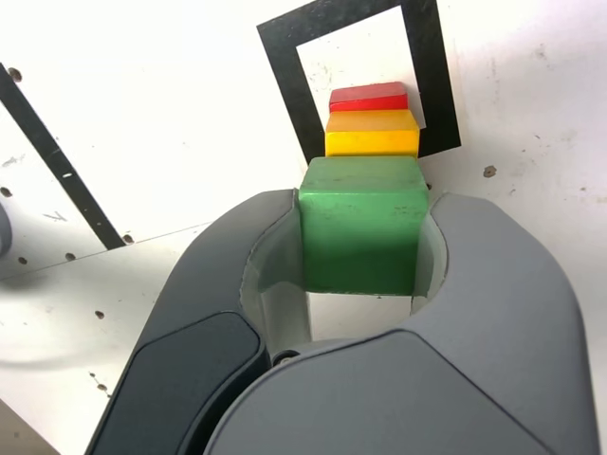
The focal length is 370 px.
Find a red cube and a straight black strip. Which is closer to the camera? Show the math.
Red cube: pixel (370, 95), depth ≈ 19.4 cm
Straight black strip: pixel (46, 155), depth ≈ 27.5 cm
Compare the depths: 19.4 < 27.5
Answer: red cube
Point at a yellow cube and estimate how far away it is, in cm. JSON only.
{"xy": [372, 134], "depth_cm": 15.4}
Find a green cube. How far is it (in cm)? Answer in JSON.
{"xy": [361, 222], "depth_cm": 11.0}
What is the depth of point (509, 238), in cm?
8.2
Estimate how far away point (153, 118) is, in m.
0.250
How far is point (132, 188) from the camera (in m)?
0.279
